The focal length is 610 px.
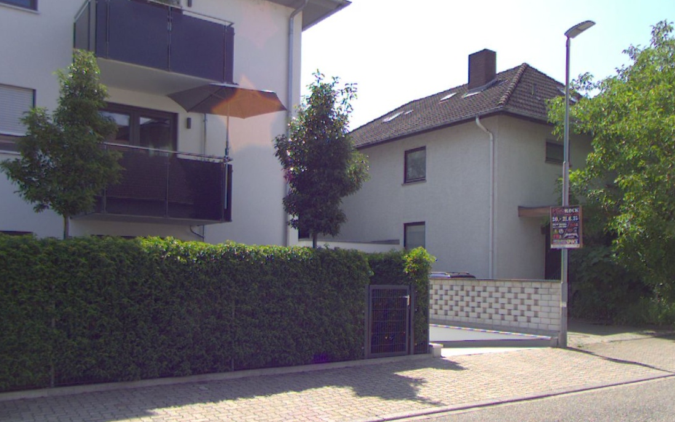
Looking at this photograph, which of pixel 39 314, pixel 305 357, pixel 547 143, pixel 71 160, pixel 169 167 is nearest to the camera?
pixel 39 314

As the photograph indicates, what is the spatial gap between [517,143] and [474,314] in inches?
323

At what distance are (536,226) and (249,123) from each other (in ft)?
38.0

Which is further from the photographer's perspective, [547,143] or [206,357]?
[547,143]

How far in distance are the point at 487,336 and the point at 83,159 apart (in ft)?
32.8

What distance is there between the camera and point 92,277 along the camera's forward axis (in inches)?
302

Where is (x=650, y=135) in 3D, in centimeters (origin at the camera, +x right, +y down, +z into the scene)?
(836, -190, 1698)

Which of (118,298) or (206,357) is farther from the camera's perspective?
(206,357)

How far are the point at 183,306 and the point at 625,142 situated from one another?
14347 millimetres

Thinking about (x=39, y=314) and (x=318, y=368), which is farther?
(x=318, y=368)

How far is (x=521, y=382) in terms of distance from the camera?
28.7ft

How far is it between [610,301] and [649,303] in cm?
126

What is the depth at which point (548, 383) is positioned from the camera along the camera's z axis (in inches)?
348

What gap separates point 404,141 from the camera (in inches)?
946

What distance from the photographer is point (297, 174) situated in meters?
11.1

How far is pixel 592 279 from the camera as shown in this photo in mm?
19348

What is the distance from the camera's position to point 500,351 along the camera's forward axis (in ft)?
37.4

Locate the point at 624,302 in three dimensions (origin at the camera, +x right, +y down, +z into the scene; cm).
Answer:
(814, 251, 1758)

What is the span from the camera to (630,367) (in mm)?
10371

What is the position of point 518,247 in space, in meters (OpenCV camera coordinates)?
(6.13, 1.22, 21.00)

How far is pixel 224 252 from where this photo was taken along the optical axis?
28.9 feet

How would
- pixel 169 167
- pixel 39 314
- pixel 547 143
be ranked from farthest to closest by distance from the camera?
pixel 547 143, pixel 169 167, pixel 39 314

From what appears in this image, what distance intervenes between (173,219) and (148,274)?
5.72 m
